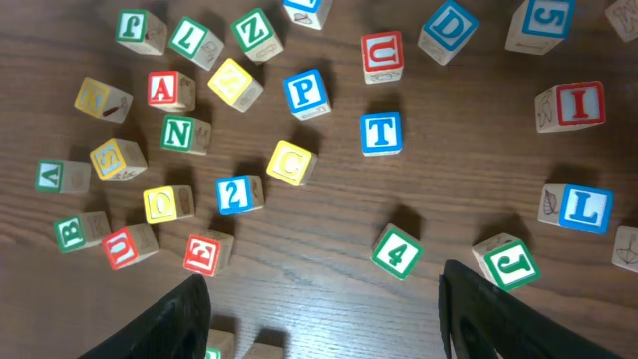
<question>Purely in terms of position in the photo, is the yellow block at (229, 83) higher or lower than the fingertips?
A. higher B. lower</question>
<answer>A</answer>
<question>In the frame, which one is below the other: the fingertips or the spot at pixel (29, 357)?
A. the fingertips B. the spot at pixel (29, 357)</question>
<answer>B</answer>
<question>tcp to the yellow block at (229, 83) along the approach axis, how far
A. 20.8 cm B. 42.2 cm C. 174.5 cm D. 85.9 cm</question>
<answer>A</answer>
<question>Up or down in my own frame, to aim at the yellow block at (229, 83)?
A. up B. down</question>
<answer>A</answer>
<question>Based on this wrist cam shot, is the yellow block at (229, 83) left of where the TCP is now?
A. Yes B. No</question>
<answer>A</answer>
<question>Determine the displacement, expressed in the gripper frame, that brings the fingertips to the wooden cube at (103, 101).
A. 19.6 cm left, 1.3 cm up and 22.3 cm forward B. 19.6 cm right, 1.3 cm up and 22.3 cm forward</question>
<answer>A</answer>
